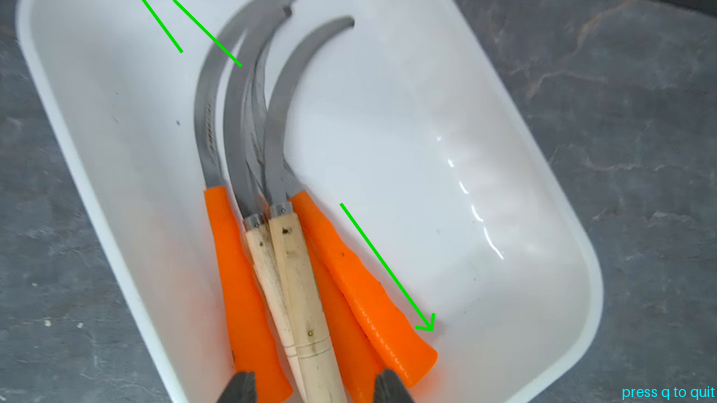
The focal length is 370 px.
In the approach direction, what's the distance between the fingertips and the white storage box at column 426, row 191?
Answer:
19.3 centimetres.
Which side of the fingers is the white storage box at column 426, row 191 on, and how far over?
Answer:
8.4 centimetres to the right.
